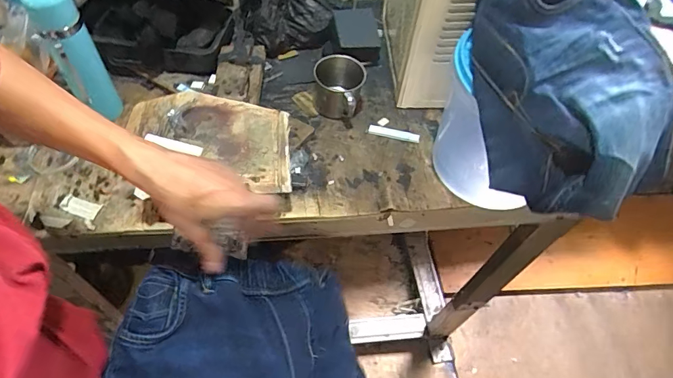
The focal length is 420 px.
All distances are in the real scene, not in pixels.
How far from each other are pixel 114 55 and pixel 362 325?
1.03 meters

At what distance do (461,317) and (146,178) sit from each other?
1.13m

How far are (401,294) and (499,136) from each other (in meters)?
1.04

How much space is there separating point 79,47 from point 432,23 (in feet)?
1.70

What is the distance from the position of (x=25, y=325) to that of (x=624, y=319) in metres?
1.68

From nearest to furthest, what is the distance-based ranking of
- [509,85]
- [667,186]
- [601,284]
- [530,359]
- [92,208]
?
[509,85] < [92,208] < [530,359] < [601,284] < [667,186]

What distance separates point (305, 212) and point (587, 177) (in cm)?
34.5

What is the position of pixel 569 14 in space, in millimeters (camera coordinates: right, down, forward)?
(255, -193, 499)

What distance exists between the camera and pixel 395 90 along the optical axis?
2.471ft

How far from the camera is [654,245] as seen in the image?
1.61 meters

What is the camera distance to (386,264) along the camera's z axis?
4.813 ft

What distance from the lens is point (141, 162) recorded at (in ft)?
1.21

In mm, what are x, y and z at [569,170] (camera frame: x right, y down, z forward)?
(230, -18, 449)

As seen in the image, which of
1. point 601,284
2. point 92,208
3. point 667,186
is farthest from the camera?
point 667,186

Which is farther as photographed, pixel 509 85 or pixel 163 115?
pixel 163 115

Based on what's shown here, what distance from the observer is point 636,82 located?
46.2cm

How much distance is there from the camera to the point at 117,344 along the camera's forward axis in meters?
0.43

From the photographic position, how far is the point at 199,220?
40.5cm

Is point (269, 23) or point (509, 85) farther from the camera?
point (269, 23)

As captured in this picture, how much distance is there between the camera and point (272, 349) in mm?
454

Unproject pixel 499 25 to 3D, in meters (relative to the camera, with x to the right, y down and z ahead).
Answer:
(0.175, -0.178, 0.482)

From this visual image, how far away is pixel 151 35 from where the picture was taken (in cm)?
69.4

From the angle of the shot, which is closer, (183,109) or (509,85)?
(509,85)
